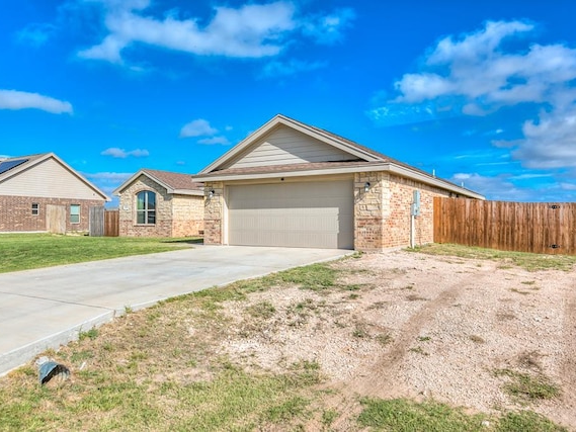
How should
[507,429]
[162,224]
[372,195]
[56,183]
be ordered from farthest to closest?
[56,183], [162,224], [372,195], [507,429]

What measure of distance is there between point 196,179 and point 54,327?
11543 millimetres

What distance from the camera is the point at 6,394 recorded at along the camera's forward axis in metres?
3.81

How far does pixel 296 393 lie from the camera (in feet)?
13.6

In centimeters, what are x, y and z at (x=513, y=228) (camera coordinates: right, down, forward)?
(834, 45, 1652)

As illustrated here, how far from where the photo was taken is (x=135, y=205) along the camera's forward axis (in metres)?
25.2

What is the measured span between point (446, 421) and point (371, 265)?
6940mm

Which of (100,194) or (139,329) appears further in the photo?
(100,194)

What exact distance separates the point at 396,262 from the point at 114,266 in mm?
6828

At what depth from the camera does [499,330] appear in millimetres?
5615

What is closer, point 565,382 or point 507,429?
point 507,429

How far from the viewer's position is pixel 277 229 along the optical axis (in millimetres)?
14949

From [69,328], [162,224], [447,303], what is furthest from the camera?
[162,224]

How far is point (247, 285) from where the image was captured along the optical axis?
7822 mm

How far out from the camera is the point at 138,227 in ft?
82.4

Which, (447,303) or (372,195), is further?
(372,195)

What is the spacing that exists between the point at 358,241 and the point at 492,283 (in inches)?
209

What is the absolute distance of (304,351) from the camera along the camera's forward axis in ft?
16.8

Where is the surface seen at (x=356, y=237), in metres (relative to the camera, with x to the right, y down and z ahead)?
(2.08, 0.64, 13.42)

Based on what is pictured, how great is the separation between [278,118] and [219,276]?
791 cm

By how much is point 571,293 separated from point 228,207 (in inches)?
437

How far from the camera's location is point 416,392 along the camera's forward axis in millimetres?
4148

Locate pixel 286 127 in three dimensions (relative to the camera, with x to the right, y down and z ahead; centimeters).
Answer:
(-4, -305, 1532)
